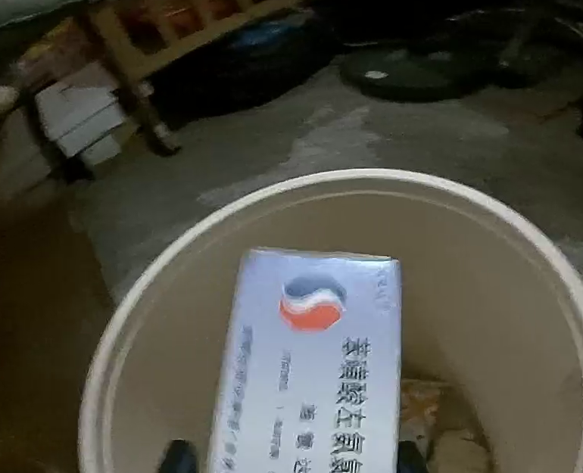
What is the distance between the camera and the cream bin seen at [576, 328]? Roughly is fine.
I'd estimate 19 centimeters.
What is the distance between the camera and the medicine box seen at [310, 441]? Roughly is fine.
I'd estimate 10 centimeters.
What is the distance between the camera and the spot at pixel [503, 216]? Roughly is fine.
I'd estimate 23 centimeters.
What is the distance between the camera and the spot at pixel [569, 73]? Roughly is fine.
I'd estimate 92 centimeters.
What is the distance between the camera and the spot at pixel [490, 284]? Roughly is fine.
I'd estimate 26 centimeters.
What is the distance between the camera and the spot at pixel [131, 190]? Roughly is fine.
I'd estimate 101 centimeters.
